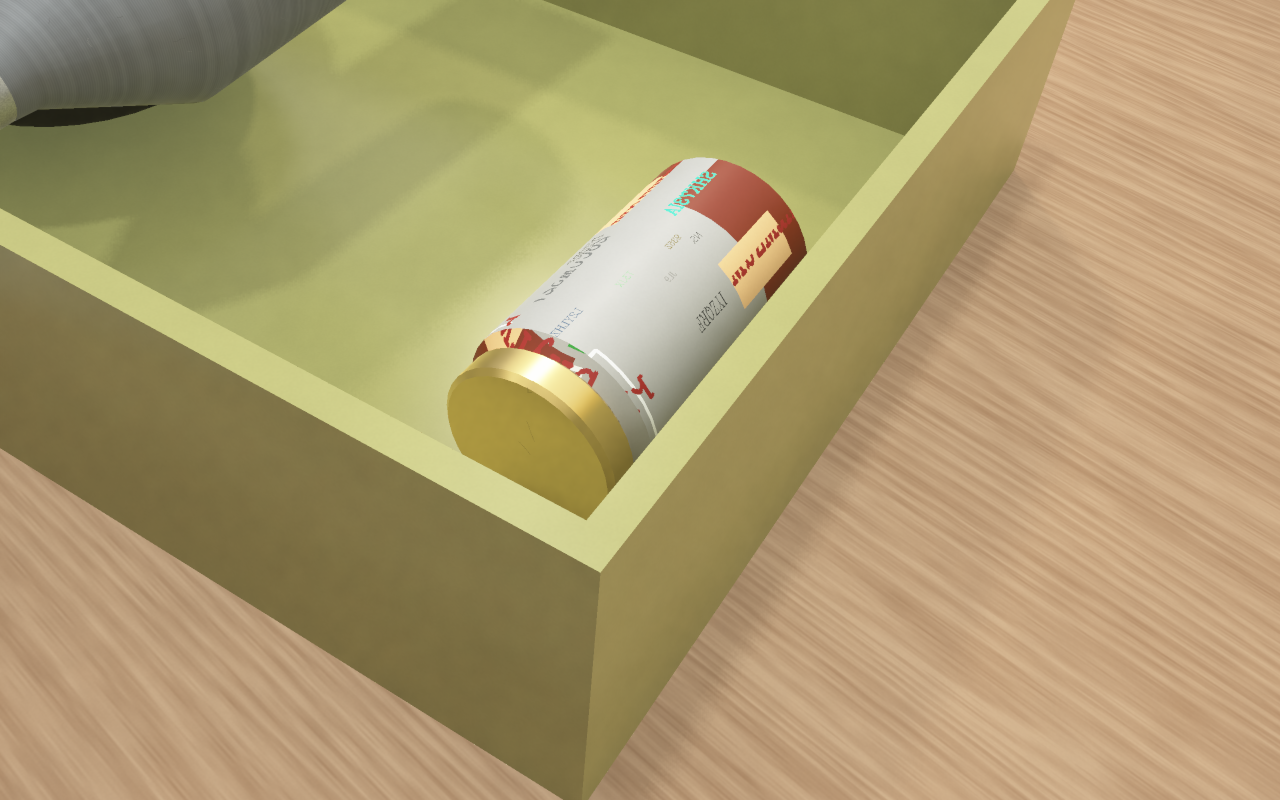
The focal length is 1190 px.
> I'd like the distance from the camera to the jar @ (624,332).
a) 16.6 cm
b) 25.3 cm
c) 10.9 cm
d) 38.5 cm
d
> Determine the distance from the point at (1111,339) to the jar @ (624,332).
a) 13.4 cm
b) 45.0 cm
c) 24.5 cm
c
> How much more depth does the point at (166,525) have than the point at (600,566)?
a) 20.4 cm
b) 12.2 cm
b
